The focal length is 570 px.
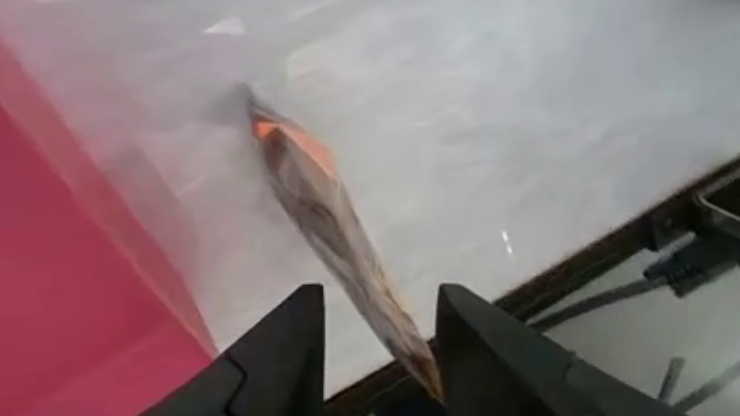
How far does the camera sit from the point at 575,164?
0.274 meters

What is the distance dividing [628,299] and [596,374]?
25.9cm

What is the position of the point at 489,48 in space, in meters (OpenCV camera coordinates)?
(0.048, -0.065, 0.236)

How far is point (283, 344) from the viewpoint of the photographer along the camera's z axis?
77 mm

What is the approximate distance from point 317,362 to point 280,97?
0.481 feet

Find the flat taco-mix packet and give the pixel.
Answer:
(334,227)

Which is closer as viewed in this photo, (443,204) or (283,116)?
(283,116)

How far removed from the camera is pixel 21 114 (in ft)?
0.581

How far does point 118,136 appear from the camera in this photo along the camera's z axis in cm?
19.7

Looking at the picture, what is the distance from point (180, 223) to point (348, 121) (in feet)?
0.253

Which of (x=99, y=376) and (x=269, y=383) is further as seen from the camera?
(x=99, y=376)

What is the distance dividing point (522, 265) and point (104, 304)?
0.193m

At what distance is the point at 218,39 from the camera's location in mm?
198

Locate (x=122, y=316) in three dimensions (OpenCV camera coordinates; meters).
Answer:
(-0.099, 0.043, 0.220)

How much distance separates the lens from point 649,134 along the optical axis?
28.2 cm

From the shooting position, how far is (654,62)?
267 mm

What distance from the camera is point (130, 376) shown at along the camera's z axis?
23.0 centimetres

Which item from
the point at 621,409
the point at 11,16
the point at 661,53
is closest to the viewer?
the point at 621,409
